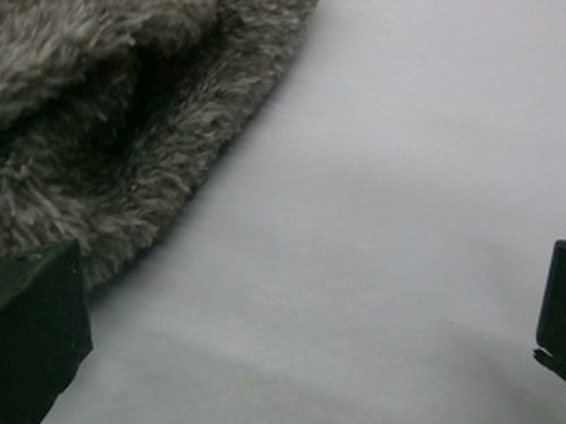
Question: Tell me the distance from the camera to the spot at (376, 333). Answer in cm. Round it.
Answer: Depth: 11 centimetres.

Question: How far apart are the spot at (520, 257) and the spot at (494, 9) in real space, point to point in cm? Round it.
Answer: The distance is about 11 centimetres.

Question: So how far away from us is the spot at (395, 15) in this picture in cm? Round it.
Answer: That's 18 centimetres.

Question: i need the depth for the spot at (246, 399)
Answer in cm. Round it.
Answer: The spot at (246, 399) sits about 10 centimetres away.

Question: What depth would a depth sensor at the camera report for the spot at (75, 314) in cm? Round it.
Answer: 8 centimetres or so.

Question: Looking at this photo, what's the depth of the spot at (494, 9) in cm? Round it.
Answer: The depth is 18 centimetres.

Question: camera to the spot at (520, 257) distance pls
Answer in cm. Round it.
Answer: Approximately 12 centimetres.

